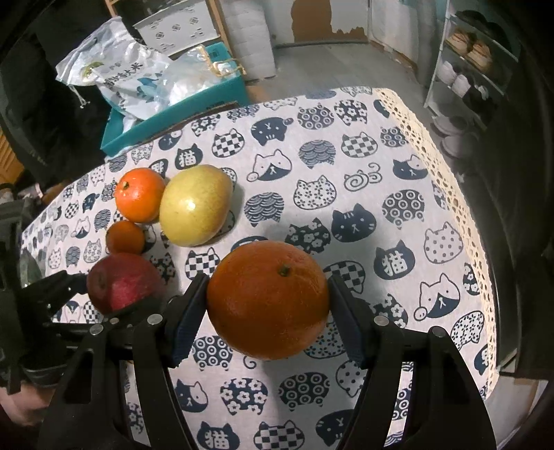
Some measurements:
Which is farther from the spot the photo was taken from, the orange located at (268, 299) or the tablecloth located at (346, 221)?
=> The tablecloth sits farther back.
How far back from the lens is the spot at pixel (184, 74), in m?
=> 0.344 m from the camera.
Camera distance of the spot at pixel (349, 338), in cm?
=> I'd say 7.5 cm.
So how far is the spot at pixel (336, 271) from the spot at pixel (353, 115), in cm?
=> My estimate is 17.8 cm.
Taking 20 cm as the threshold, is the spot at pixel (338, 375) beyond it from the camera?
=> no
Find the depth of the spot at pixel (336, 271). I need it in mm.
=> Roughly 172 mm.
